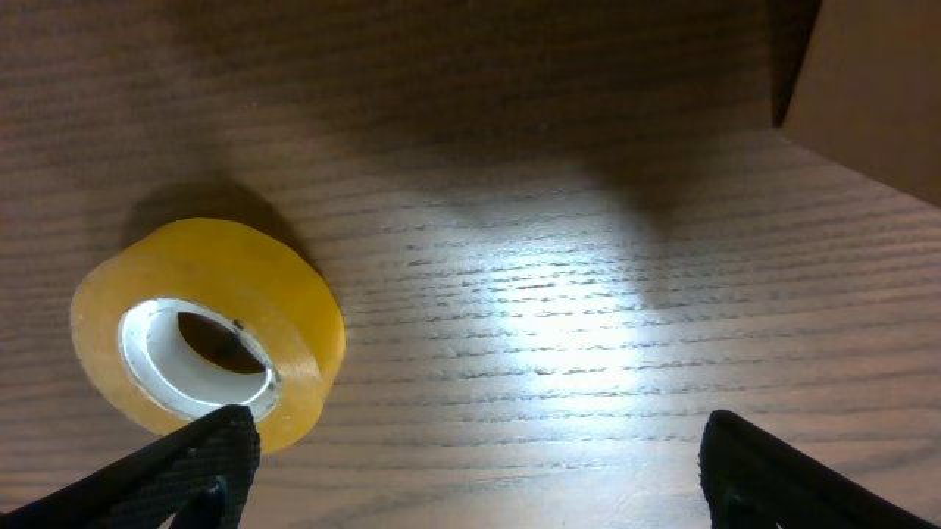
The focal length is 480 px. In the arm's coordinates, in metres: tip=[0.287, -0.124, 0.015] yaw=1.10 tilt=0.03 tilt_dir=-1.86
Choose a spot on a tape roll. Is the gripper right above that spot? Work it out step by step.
Tape roll: pixel (230, 306)
Where the gripper would land: (473, 351)
Gap right in the image ≈ -0.048 m
Gap up in the image ≈ 0.023 m
Image right, in the arm's axes = (cos(yaw), sin(yaw)) = (cos(1.10), sin(1.10)) = (0.454, 0.891)
Image up, in the arm's axes = (-sin(yaw), cos(yaw)) = (-0.891, 0.454)
Move = gap right × image right + gap up × image up = -0.048 × (0.454, 0.891) + 0.023 × (-0.891, 0.454) = (-0.042, -0.032) m
New position = tip + move = (0.287, -0.124) + (-0.042, -0.032) = (0.245, -0.156) m
Length of the move = √((-0.042)² + (-0.032)²) = 0.053 m
Lined up (within 0.02 m)? 0.053 ≥ 0.02, so no
